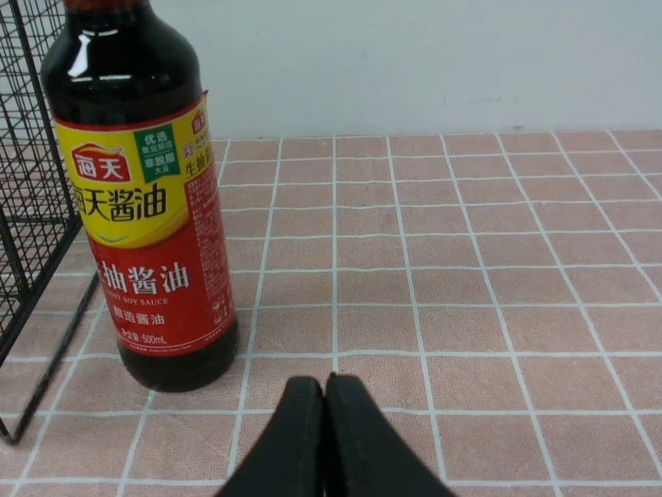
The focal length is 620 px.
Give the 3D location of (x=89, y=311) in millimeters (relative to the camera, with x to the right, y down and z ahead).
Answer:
(-152, 40, 390)

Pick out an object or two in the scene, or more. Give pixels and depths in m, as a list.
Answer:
- red-banded seasoning bottle [145,227]: 0.266 m

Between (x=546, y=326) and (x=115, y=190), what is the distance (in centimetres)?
25.7

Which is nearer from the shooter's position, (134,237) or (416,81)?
(134,237)

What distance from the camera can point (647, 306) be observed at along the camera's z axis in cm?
39.0

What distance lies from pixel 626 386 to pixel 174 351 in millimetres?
237

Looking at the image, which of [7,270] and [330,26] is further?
[330,26]

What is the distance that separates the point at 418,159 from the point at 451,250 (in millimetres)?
135

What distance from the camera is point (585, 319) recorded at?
14.98 inches

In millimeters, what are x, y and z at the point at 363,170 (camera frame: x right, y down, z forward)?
(28, -66, 536)

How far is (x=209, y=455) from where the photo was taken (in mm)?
302

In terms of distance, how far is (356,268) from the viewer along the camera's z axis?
42.3cm

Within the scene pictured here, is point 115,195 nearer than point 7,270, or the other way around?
point 115,195

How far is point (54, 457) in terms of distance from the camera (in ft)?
0.987

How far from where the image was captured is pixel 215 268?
30.6cm

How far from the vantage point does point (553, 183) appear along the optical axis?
512 millimetres

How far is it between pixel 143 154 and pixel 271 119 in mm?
356

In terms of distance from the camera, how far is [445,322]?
37.9 centimetres
